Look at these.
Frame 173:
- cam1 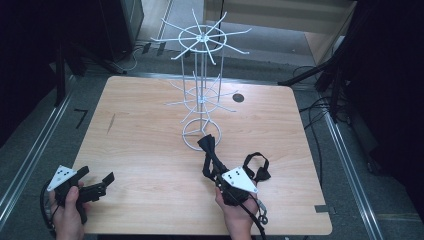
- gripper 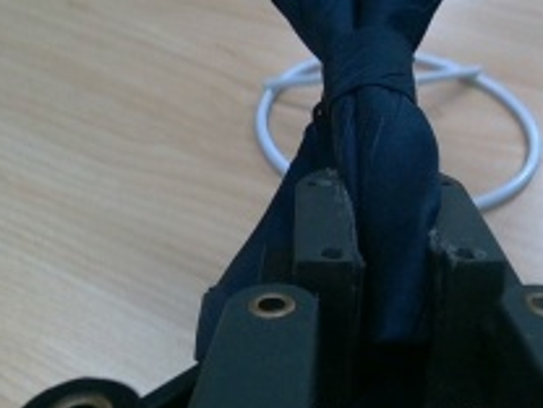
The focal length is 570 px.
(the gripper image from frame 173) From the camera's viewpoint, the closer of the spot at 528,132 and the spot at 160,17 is the spot at 528,132.
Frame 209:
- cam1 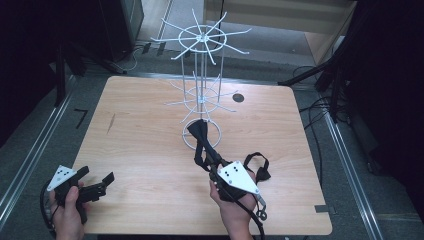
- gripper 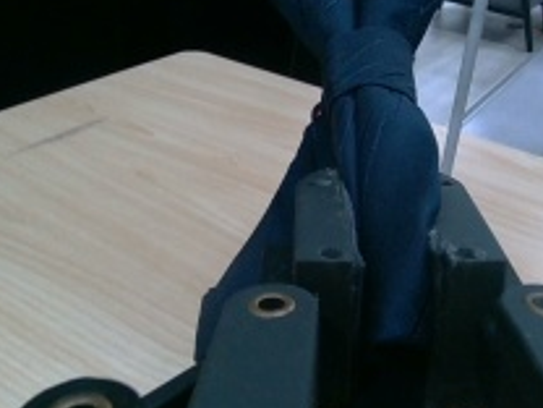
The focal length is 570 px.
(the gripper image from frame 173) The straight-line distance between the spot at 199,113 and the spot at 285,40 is 8.9 cm.
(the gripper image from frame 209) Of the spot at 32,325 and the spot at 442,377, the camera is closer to the spot at 442,377.
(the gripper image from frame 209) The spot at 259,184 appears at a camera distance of 42.9 cm.
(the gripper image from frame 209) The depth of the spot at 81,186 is 41.6 cm.
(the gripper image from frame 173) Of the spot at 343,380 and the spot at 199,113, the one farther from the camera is the spot at 199,113.
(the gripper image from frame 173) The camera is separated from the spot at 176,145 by 26.4 cm.
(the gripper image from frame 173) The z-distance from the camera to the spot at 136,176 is 24.8 cm.
